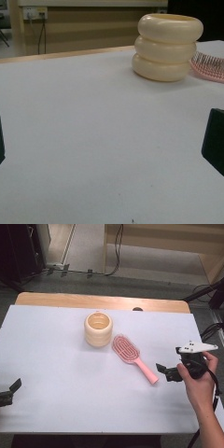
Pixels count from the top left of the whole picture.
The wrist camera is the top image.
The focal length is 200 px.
Query: Give me the depth of the surface at (x=150, y=104). Measure in cm. Leave out the unit.
Result: 30.2
Query: Estimate the distance between the camera and the surface at (x=85, y=188). Measure in cm. Leave out the unit.
Result: 16.6
Query: Could you estimate how far the cup at (x=168, y=46) is from the camera in cm? Leave out the unit.
Result: 33.8
Query: ok so the surface at (x=140, y=27) and the surface at (x=217, y=50), which one is further away from the camera in this shot
Result: surface at (x=217, y=50)
Query: Depth estimate for the surface at (x=53, y=75), please. Measure in cm. Leave out the unit.
Result: 36.0
